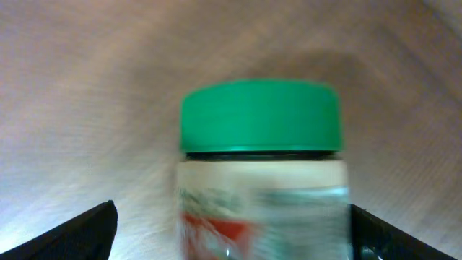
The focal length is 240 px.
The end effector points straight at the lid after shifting 0.3 inches to the right and 1.7 inches up.
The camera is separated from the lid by 3.2 inches.
